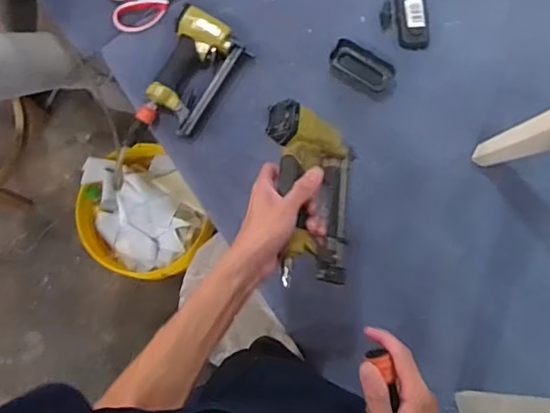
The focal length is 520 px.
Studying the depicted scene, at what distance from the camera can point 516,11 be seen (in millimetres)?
894

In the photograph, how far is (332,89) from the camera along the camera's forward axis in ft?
2.883

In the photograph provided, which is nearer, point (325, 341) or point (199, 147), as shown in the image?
point (325, 341)

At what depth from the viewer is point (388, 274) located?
792 mm

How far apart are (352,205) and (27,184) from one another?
135.1cm

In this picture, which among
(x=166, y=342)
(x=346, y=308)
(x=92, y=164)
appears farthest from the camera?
(x=92, y=164)

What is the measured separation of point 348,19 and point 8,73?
0.721 m

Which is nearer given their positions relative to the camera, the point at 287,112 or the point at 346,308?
the point at 287,112

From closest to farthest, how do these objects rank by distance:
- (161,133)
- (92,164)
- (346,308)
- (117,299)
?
(346,308) → (161,133) → (92,164) → (117,299)

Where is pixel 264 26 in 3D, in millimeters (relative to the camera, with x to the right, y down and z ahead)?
(-19, -313, 912)

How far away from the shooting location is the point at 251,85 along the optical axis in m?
0.887

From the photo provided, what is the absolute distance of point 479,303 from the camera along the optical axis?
81.1 centimetres

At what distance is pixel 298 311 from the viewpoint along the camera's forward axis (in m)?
0.815

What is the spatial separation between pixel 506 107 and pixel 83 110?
52.56 inches

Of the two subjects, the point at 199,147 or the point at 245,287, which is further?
the point at 199,147

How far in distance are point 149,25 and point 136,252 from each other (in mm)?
606

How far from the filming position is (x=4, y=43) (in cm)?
112.8

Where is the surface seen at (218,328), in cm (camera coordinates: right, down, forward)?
(-5.8, 12.5, 53.8)

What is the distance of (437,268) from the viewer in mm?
787

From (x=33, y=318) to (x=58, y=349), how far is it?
5.02 inches

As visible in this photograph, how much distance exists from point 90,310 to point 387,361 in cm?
139.1

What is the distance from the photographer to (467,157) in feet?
2.819

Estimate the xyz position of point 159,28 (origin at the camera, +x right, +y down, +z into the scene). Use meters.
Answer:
(-0.204, -0.315, 0.931)
